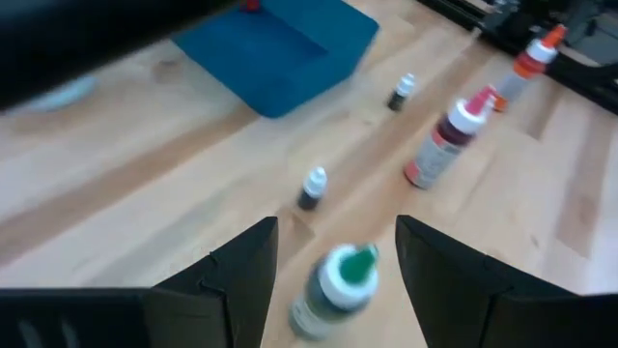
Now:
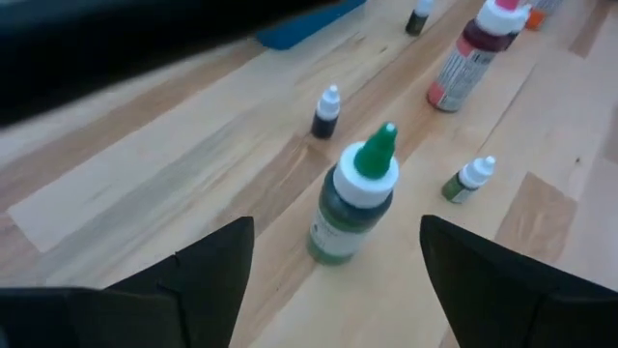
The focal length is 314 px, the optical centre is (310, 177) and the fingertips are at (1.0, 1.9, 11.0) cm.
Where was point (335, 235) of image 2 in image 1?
[315, 321]
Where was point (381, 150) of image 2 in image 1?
[363, 266]
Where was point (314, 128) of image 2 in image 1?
[300, 201]
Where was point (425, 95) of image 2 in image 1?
[402, 169]
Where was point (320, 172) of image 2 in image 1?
[303, 245]
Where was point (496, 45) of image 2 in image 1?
[464, 140]
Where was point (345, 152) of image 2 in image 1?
[332, 257]
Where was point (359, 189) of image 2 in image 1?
[340, 293]
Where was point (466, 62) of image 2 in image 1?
[439, 150]
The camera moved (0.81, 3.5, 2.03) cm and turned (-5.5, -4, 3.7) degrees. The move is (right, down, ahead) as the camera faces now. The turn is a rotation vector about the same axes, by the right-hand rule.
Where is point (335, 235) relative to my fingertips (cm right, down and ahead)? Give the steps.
In image 1: (315, 321)
Lens distortion: small
Without the rotation = (315, 321) rotated by (5.5, 4, -3.7) degrees = (344, 285)
Shift in y = 285 − 235 = 50 px
Pixels from centre = 285 − 177 = 108 px
Depth = (focal length × move down − pixels from centre × move ahead) ÷ shift = (314 × 3.5 − 108 × 2.03) ÷ 50 = (1099 − 219.24) ÷ 50 = 879.76 ÷ 50 = 17.6 cm
Right of the camera = (x − centre x) × depth ÷ focal length = (335 − 310) × 17.6 ÷ 314 = 1.4 cm
Down from the camera = (y − centre y) × depth ÷ focal length = (235 − 177) × 17.6 ÷ 314 = 3.3 cm
Offset = (right, down, depth) − fingertips = (1.4, 3.3, 17.6) − (1.0, 1.9, 11.0) = (0.4, 1.4, 6.6) cm
Between the fingers? no
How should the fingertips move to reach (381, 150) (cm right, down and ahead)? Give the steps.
In image 1: (363, 266)
Lens distortion: small
Without the rotation = (363, 266) rotated by (5.5, 4, -3.7) degrees = (389, 231)
Shift in y = 231 − 150 = 81 px
Pixels from centre = 231 − 177 = 54 px
Depth = (focal length × move down − pixels from centre × move ahead) ÷ shift = (314 × 3.5 − 54 × 2.03) ÷ 81 = (1099 − 109.62) ÷ 81 = 989.38 ÷ 81 = 12.2 cm
Right of the camera = (x − centre x) × depth ÷ focal length = (381 − 310) × 12.2 ÷ 314 = 2.8 cm
Down from the camera = (y − centre y) × depth ÷ focal length = (150 − 177) × 12.2 ÷ 314 = -1.0 cm
Offset = (right, down, depth) − fingertips = (2.8, -1.0, 12.2) − (1.0, 1.9, 11.0) = (1.8, -2.9, 1.2) cm
Between the fingers? no
